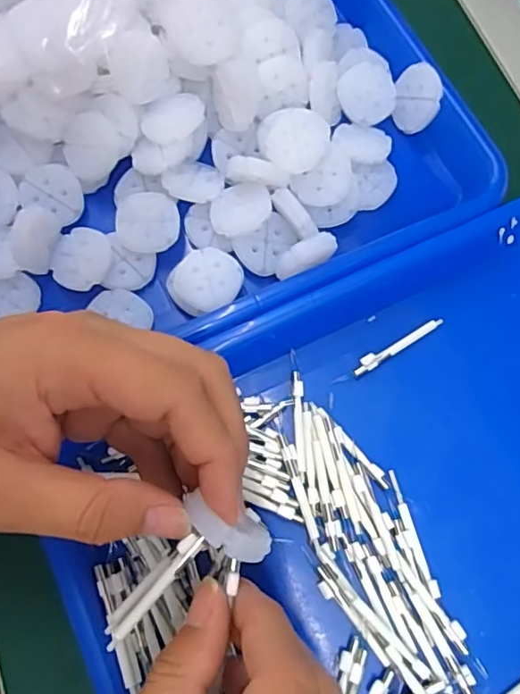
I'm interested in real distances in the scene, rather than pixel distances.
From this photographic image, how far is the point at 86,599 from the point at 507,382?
0.24m

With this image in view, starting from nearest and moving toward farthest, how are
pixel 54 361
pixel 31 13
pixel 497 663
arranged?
1. pixel 54 361
2. pixel 497 663
3. pixel 31 13

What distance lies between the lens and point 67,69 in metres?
0.31

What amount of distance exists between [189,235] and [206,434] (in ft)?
0.57

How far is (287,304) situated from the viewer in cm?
29.1

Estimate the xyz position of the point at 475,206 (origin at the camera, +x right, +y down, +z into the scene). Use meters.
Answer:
(0.122, -0.079, 0.310)

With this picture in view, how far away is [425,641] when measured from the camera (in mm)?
252

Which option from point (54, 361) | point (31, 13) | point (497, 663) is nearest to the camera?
point (54, 361)

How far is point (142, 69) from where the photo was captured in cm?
32.6

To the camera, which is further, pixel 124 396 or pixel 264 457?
pixel 264 457

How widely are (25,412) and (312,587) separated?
16.1cm

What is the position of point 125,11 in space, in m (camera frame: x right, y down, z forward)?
(-0.071, -0.179, 0.304)

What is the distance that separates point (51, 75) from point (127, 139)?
1.92 inches

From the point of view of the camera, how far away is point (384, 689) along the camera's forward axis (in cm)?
24.5

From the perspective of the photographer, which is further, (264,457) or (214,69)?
(214,69)

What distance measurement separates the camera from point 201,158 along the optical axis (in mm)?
346

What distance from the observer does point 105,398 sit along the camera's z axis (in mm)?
186

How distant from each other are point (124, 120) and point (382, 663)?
1.066ft

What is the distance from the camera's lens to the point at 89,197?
34.5 cm

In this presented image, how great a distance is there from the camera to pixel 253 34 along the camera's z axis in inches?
12.83

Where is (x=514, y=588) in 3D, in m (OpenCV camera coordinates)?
(0.126, 0.120, 0.261)

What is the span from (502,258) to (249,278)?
0.15 metres

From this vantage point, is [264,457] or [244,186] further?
[244,186]
